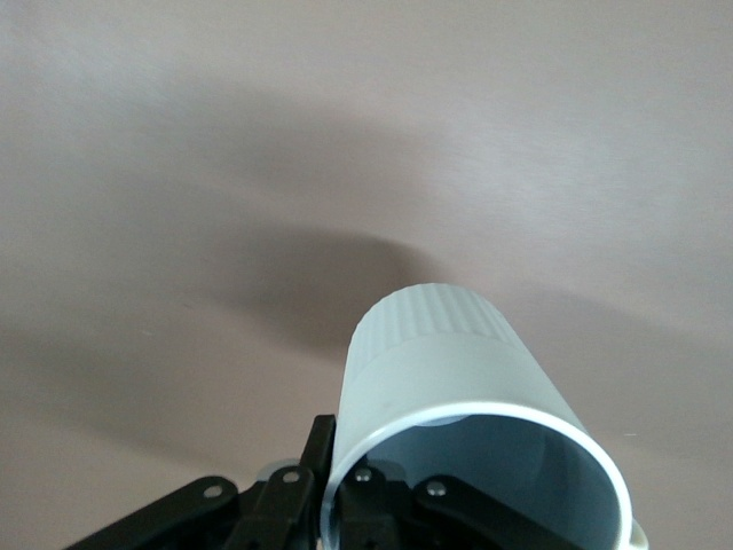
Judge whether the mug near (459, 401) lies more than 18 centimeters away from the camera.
No.
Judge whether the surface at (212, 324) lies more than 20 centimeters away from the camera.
Yes.
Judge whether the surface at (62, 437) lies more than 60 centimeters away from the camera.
No.
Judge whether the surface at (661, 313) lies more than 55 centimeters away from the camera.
No.
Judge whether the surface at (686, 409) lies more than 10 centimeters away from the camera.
Yes.
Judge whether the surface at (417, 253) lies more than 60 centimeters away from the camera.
No.
